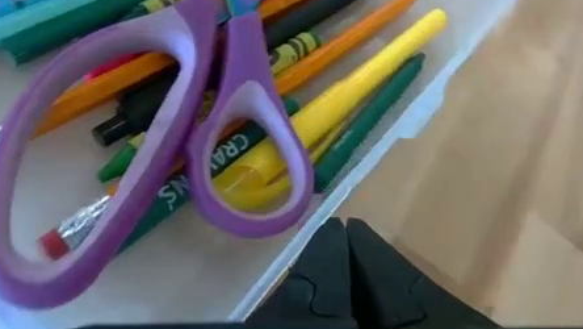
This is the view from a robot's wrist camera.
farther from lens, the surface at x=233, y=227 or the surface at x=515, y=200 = surface at x=515, y=200
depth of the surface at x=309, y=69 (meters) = 0.161
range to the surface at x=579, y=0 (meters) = 0.282
